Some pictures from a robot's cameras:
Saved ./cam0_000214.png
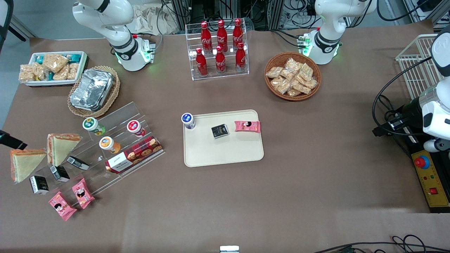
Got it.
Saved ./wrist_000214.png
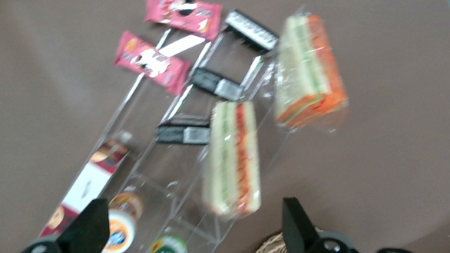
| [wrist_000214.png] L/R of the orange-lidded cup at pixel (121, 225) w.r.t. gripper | Left |
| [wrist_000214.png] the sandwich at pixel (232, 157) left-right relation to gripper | Right |
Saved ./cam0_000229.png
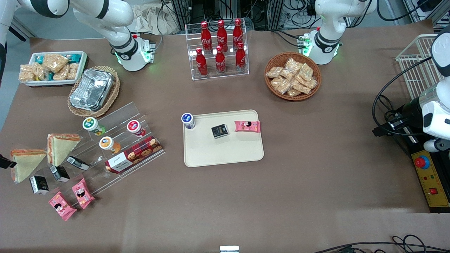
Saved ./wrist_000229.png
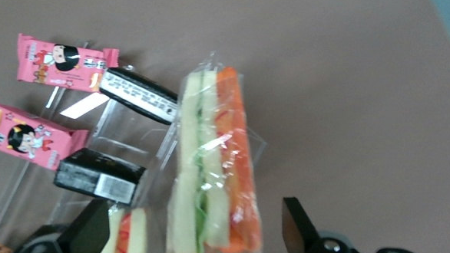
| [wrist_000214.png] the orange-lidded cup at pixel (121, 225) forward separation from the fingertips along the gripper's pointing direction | 8.3 inches |
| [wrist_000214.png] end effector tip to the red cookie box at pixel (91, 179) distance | 13.3 inches |
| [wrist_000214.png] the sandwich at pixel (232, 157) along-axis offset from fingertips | 7.2 inches |
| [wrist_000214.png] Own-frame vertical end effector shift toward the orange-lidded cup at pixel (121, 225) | Down |
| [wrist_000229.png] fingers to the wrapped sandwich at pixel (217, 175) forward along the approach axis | 1.7 inches |
